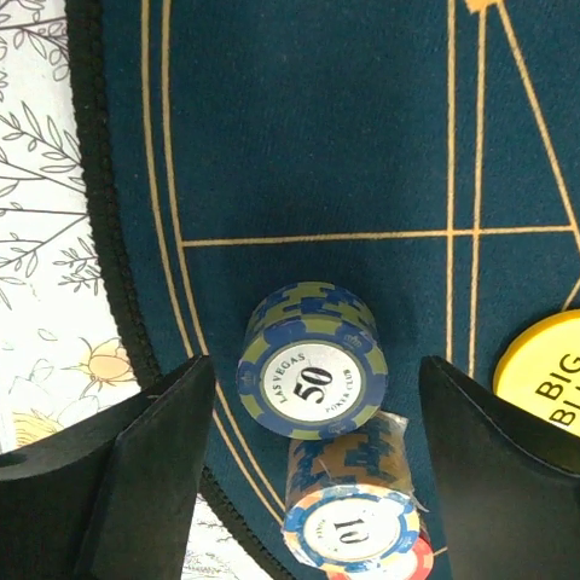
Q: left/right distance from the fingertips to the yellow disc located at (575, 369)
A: right 0.079 metres
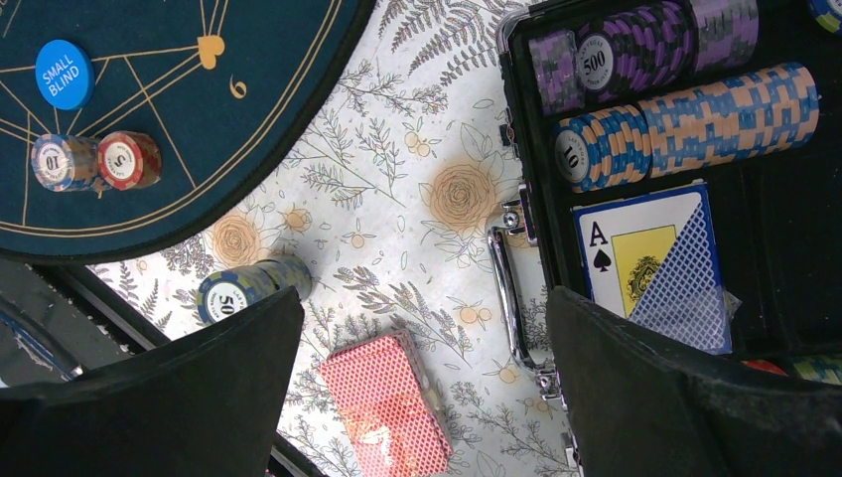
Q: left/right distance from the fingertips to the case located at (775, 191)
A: right 0.179 metres
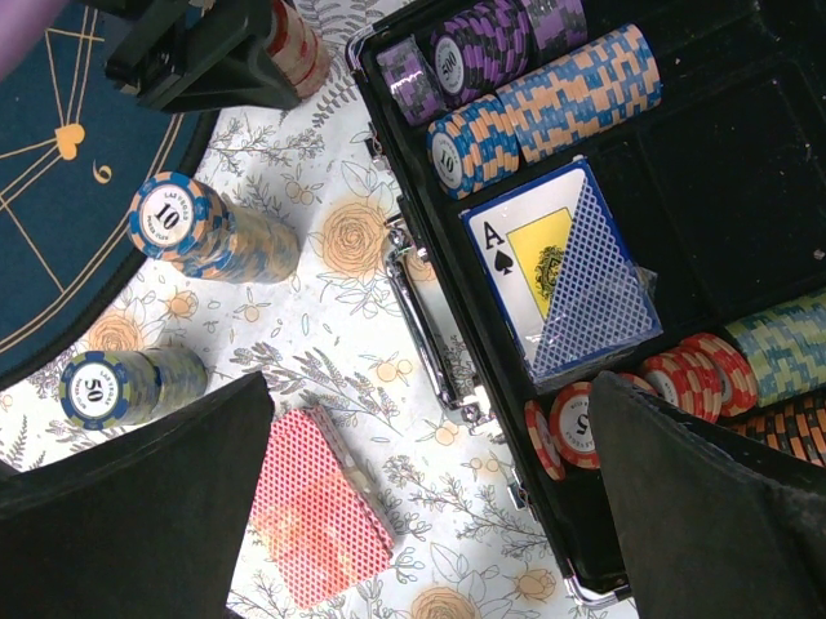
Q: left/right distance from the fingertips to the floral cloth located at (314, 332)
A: left 0.067 metres
